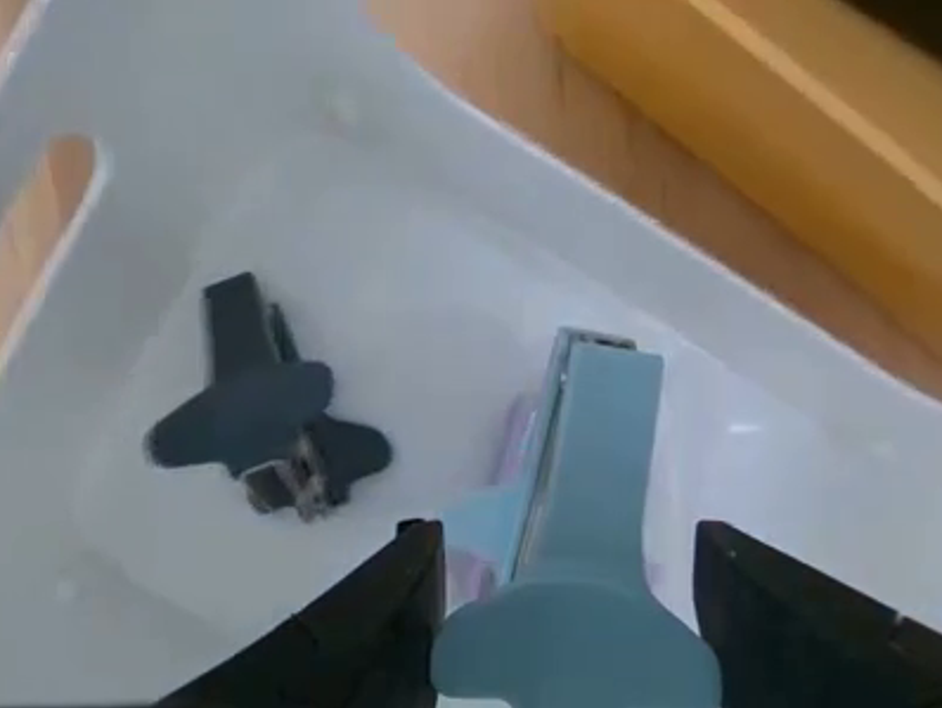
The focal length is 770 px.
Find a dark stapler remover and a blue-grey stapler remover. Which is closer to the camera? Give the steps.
Dark stapler remover: at (266, 427), depth ~ 14.2 cm
Blue-grey stapler remover: at (576, 507), depth ~ 9.9 cm
Depths: 9.9 < 14.2
Answer: blue-grey stapler remover
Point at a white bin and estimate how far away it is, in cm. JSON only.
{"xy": [27, 159], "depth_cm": 11.4}
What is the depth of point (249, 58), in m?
0.137
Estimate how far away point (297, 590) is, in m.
0.187
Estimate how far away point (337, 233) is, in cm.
18.0
